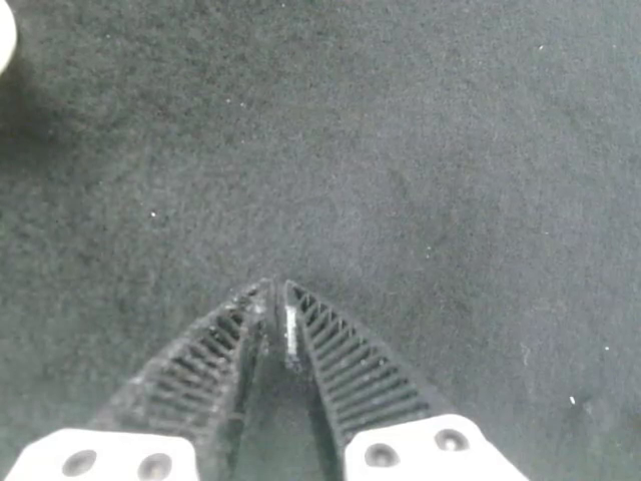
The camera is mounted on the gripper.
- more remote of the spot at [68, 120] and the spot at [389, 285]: The spot at [389, 285]
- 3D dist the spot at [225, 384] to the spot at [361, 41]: 13.7 cm
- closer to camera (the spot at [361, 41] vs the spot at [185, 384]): The spot at [185, 384]
